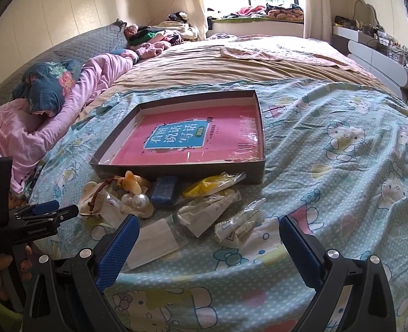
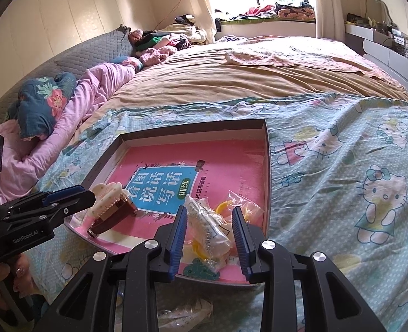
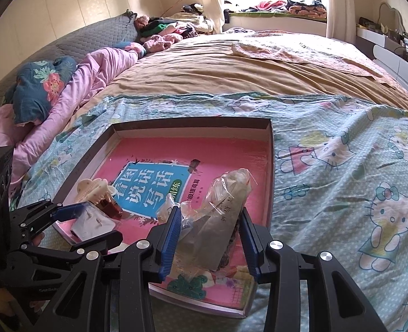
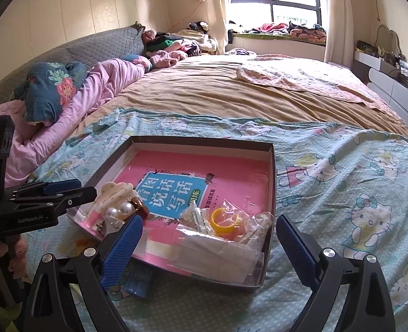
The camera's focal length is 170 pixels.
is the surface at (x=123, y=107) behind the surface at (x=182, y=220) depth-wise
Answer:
Yes
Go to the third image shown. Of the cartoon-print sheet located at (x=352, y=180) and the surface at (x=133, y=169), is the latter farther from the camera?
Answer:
Yes
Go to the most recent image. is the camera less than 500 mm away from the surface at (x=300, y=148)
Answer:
Yes
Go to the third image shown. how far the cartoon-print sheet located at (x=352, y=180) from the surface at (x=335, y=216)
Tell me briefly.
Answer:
My estimate is 54 mm.
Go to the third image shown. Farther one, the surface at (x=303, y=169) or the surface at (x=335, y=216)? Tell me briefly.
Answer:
Farther: the surface at (x=303, y=169)
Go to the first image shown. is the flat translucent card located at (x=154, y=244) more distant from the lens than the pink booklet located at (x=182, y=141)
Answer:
No
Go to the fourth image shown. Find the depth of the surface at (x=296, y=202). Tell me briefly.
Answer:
The surface at (x=296, y=202) sits about 215 mm away.
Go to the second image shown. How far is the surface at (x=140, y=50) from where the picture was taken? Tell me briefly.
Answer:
1649 mm.
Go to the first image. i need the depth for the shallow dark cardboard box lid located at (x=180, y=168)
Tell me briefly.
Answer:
Close to 226 mm.
